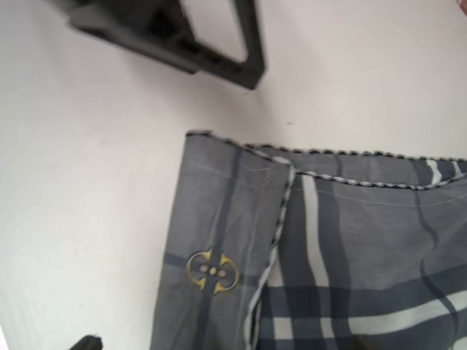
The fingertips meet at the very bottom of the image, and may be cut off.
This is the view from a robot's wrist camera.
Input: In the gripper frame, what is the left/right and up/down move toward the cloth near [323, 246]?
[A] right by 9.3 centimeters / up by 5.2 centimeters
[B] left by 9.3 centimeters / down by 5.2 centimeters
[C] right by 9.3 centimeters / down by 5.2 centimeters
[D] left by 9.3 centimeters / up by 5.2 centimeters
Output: C
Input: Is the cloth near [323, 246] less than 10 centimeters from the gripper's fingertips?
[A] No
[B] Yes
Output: A
